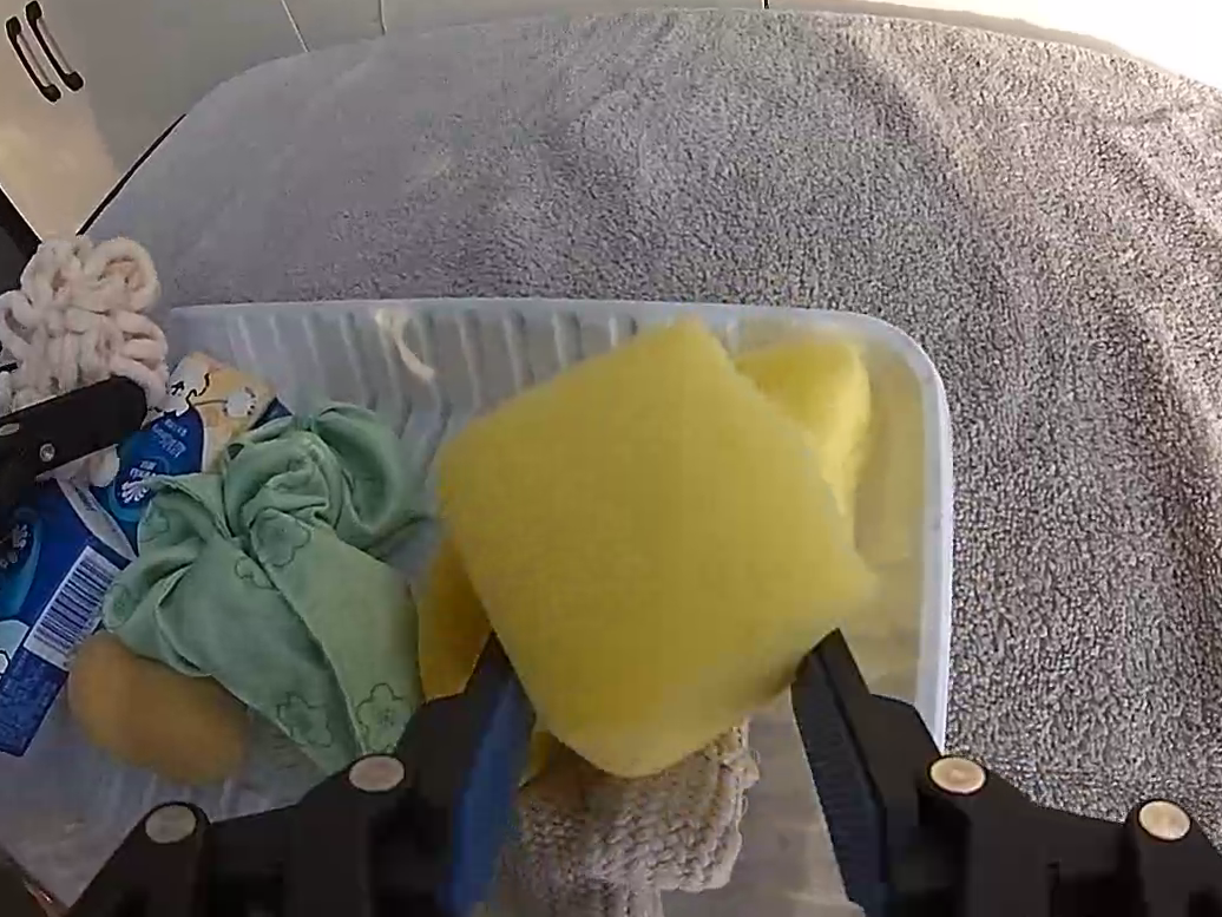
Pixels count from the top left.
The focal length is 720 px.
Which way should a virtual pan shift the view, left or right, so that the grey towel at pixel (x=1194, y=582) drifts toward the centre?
right
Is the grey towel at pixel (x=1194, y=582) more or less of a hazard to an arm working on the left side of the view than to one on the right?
less
